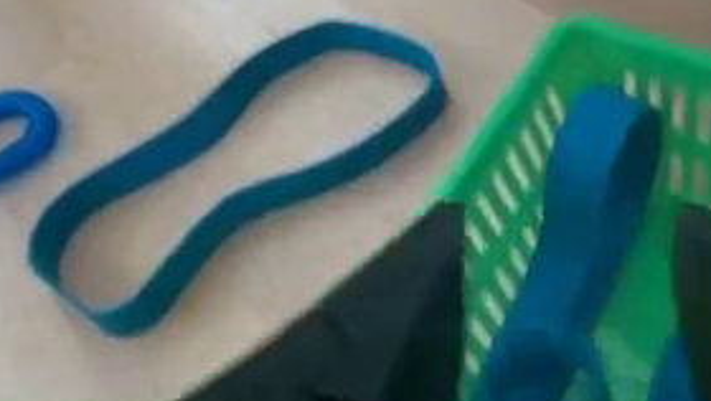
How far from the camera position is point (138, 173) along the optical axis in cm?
30.7

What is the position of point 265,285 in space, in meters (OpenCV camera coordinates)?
(-0.026, 0.025, 0.267)

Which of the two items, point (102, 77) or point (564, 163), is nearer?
point (564, 163)

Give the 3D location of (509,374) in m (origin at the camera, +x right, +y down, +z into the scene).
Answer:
(0.039, 0.043, 0.208)

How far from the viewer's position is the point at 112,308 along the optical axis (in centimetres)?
27.1

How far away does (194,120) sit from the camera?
0.31 meters

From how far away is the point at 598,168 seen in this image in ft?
0.63

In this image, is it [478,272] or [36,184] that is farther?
[36,184]

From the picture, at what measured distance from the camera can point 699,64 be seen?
0.19 m

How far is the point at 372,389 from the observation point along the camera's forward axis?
6.4 cm

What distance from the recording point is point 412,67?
0.968 ft

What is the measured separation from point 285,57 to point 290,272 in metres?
0.09

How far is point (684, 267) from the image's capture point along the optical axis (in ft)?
0.32

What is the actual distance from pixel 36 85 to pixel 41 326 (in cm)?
11.5

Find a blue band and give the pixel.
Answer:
(567, 280)

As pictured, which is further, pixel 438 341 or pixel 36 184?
pixel 36 184

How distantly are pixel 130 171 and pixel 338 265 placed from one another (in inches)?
3.56

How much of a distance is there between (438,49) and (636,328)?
0.421 feet
